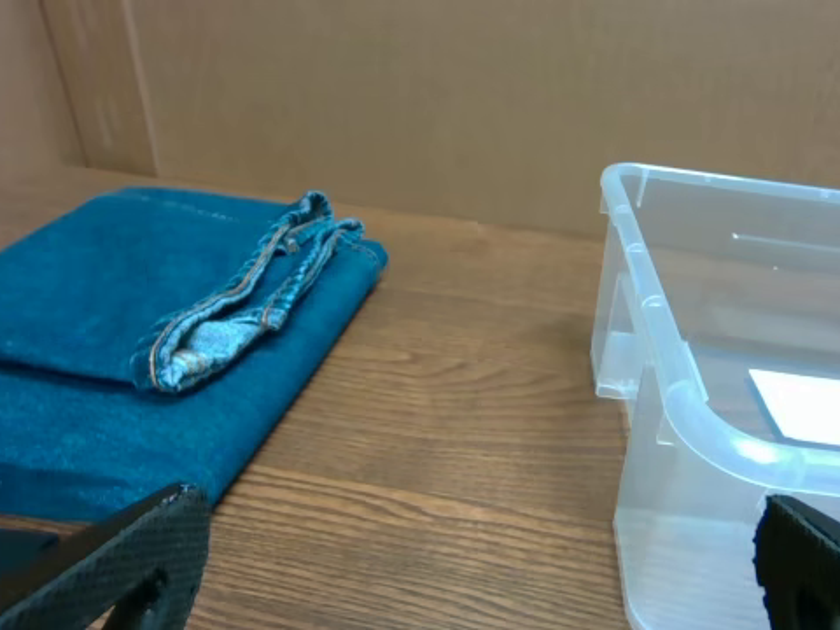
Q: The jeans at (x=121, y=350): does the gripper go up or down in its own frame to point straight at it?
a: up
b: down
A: b
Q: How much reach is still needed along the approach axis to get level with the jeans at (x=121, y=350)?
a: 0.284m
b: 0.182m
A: b
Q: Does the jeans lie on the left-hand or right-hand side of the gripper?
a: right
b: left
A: b
